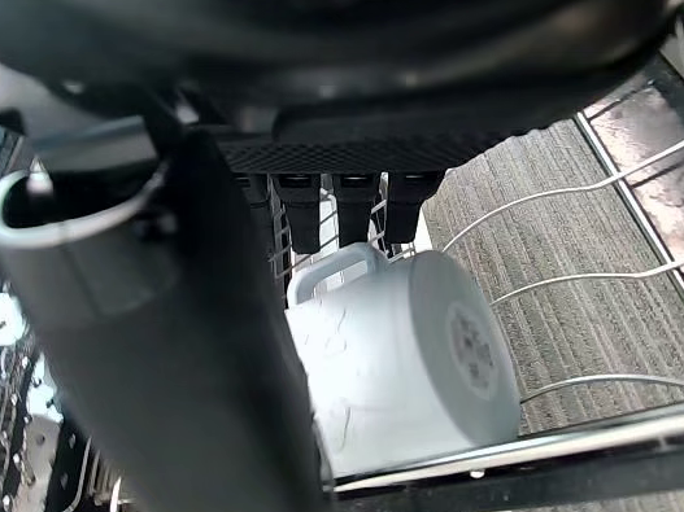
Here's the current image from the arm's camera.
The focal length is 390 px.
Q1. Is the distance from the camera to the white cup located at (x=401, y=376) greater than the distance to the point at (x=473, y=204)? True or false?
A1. false

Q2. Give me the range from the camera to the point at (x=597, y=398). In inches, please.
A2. 21 in

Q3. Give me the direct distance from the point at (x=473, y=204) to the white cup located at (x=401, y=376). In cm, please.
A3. 73 cm

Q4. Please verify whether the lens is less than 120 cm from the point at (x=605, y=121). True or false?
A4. true

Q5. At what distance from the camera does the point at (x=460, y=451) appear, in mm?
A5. 84 mm

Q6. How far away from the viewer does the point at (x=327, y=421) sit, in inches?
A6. 4 in

